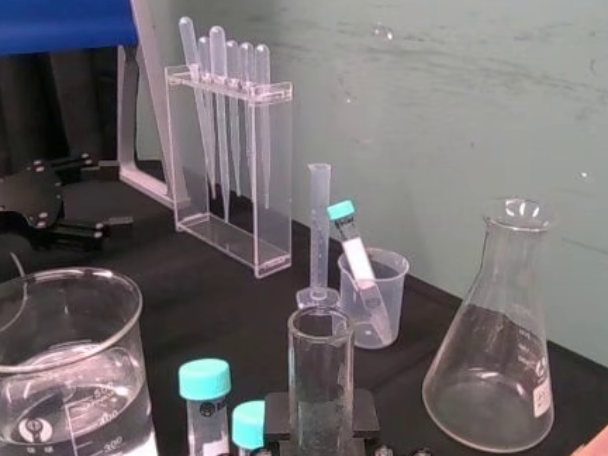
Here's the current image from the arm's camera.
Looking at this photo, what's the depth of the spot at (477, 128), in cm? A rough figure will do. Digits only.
78
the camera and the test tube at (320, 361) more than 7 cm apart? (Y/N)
Y
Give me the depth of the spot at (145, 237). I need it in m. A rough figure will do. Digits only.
0.66
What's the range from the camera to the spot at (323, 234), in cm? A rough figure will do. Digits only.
50
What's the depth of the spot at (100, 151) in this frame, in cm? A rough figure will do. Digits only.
100
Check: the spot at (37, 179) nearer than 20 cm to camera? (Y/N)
N
